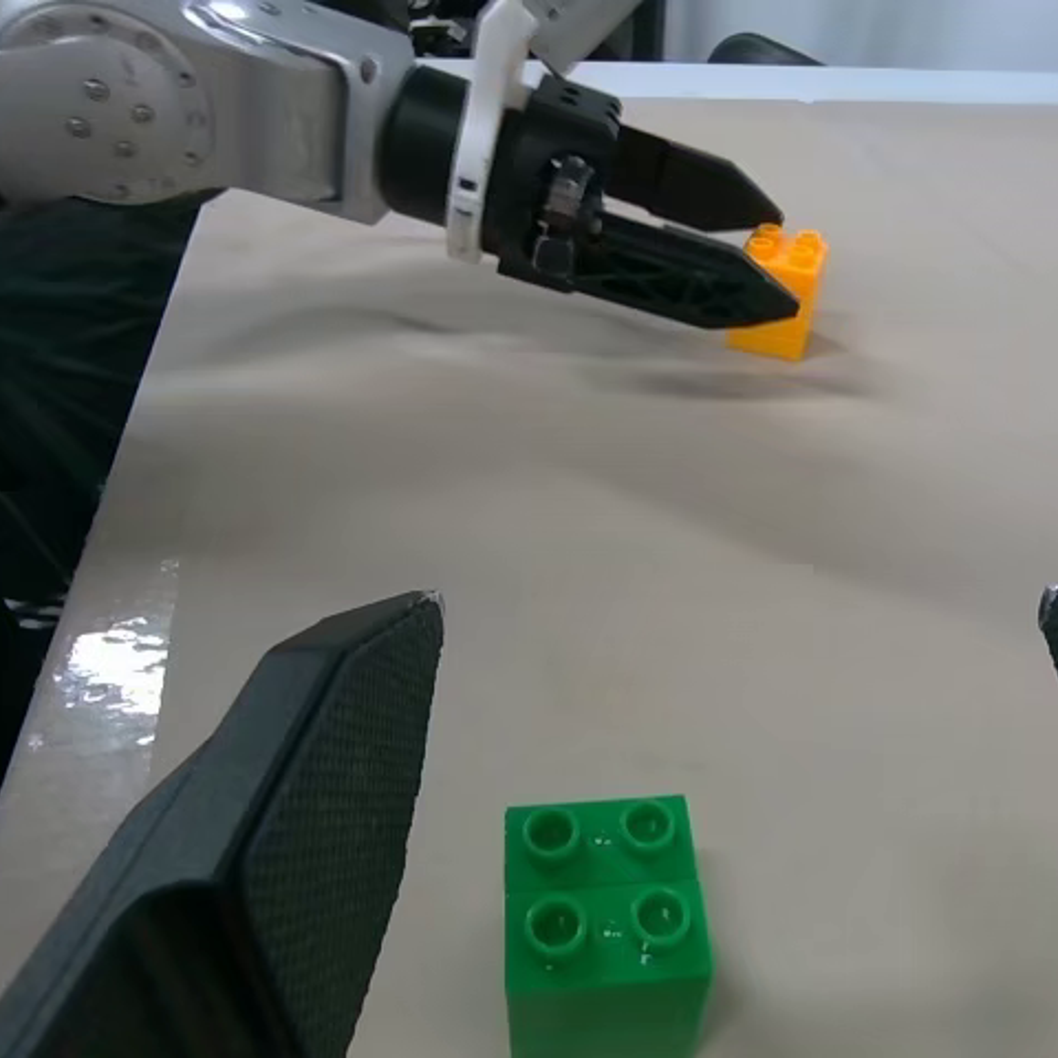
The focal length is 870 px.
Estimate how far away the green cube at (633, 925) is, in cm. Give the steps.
True span: about 3.2 cm
Edge pixels: (505, 925), (708, 925)
Span in pixels = 708 - 505 = 203 px
Distance from the camera = focal length * true span / span in pixels = 870 * 3.2 / 203 = 13.7 cm
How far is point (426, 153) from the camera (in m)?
0.269
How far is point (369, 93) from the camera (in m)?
0.262
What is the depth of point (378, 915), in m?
0.078
